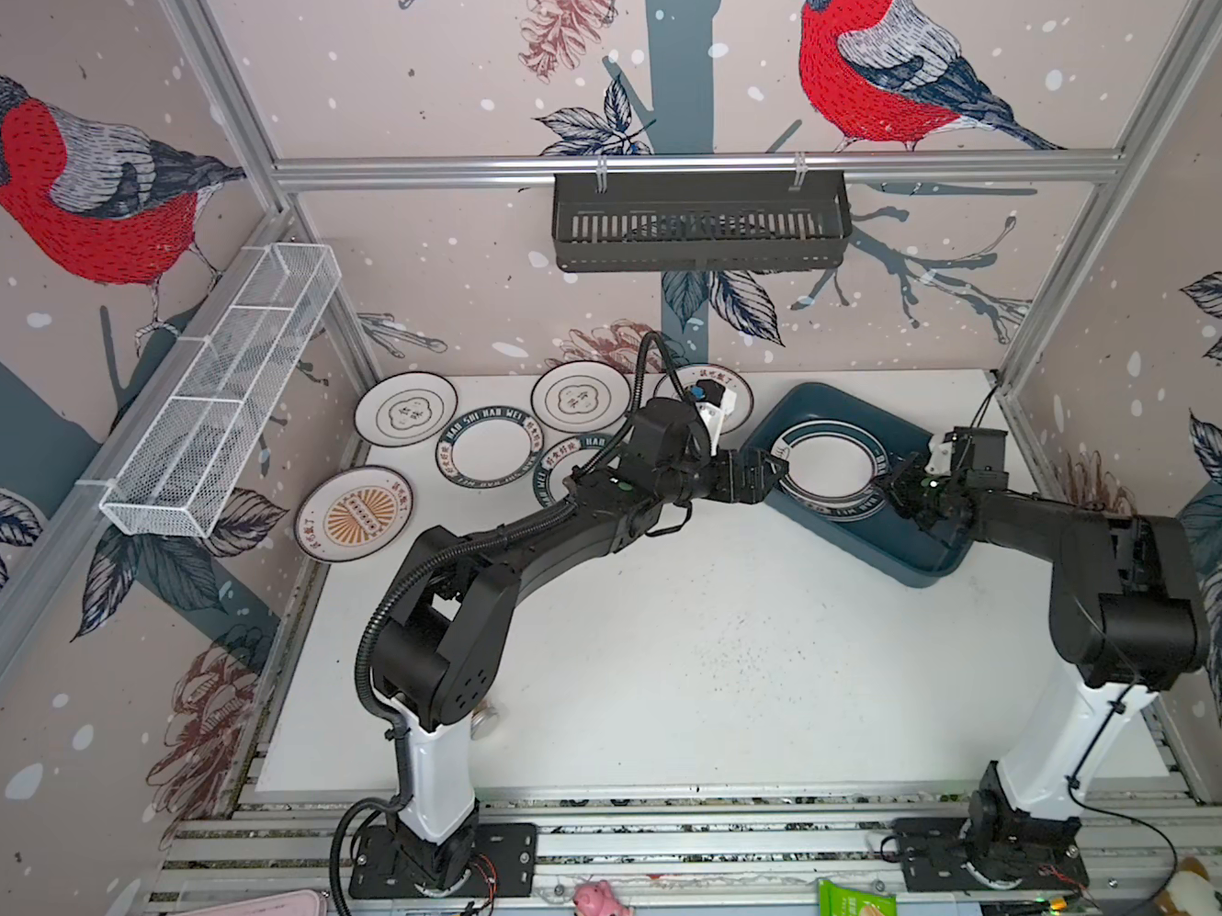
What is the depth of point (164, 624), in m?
0.772
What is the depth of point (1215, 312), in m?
0.791
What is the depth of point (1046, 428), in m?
1.159
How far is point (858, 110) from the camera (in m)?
0.914
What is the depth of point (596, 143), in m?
0.949
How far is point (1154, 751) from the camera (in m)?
0.823
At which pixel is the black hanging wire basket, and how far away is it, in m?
(600, 222), 0.953 m
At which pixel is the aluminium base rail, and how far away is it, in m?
(685, 869), 0.741 m
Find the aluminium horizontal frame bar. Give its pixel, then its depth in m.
(282, 167), 0.935 m
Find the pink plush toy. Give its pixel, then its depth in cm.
(596, 908), 69.3 cm
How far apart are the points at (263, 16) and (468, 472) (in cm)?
65.8
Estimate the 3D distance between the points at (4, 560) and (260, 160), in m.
0.586
